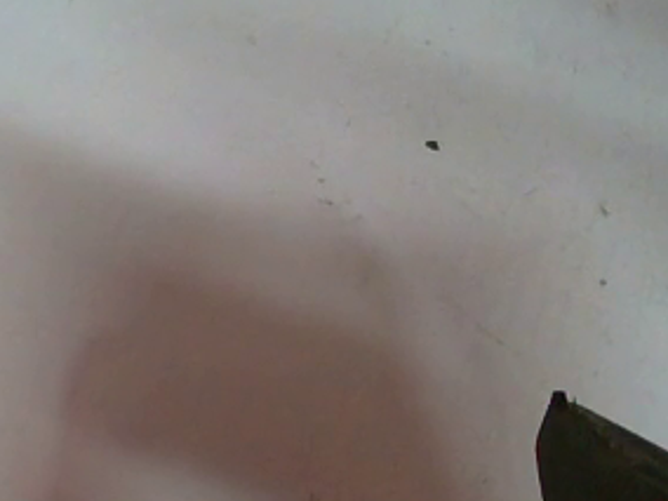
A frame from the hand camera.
distance from point column 184, row 459 to point column 485, row 389 (cm)?
Answer:
roughly 6.5 cm
Estimate how far point column 452, row 278 lies from point column 137, row 488 in the physical scene. [cm]
Answer:
roughly 8.2 cm
Compare point column 575, row 438 with point column 365, row 299: which one is closer to the camera?
Answer:
point column 575, row 438
Estimate the camera's range to point column 184, row 459. [cm]
Answer:
roughly 18.5 cm
I need to know: is point column 485, row 389 over 10 cm from the camera? True or false?
Answer:
true
Where along the depth axis is point column 137, row 488, counting from the camera (cm)?
Answer:
roughly 18.2 cm
Is point column 161, row 361 less than 8.5 cm away from where the picture was taken? True or false?
Answer:
false
what's the real distance point column 161, row 361 to point column 365, row 299
[cm]
Answer:
roughly 4.6 cm
